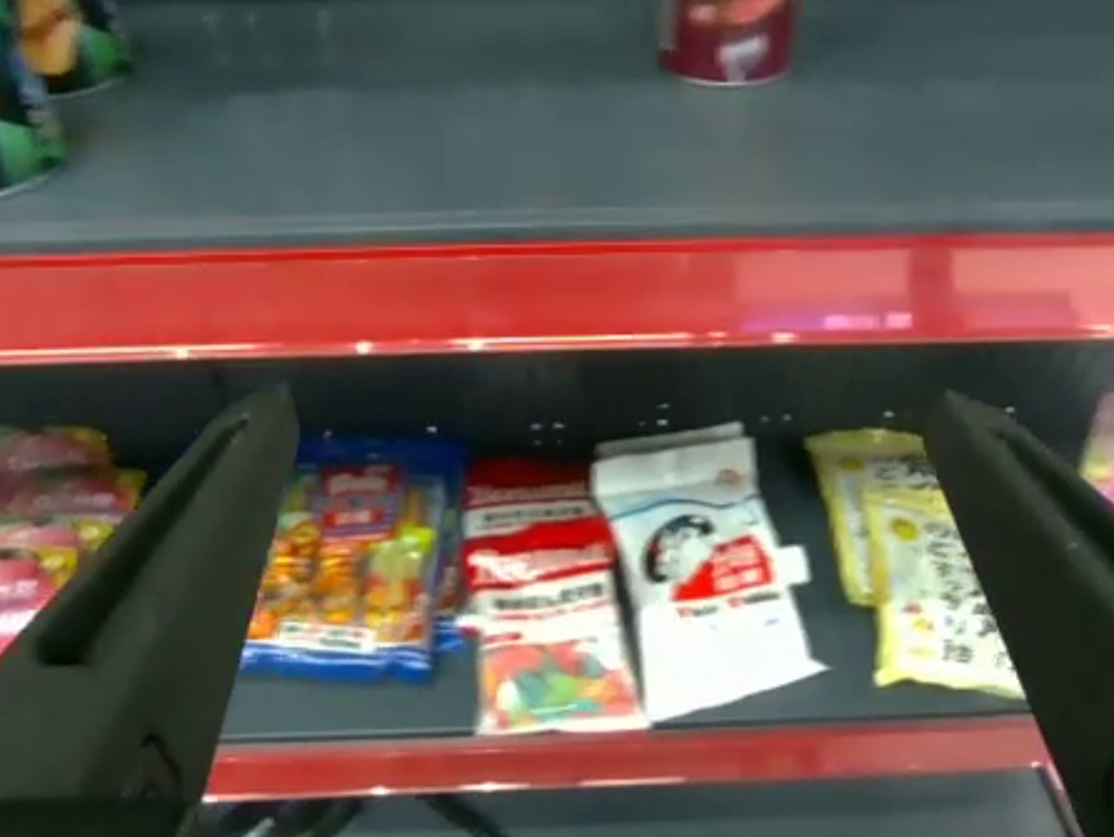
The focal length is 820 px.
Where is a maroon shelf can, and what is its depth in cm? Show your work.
Location: (725, 26)
Endpoints: (663, 37), (793, 37)
Span in pixels = 793 - 663 = 130 px
True span ~ 6.3 cm
Depth = focal length * true span / span in pixels = 820 * 6.3 / 130 = 39.7 cm
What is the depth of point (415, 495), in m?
0.705
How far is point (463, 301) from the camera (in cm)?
30.5
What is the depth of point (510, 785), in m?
0.600
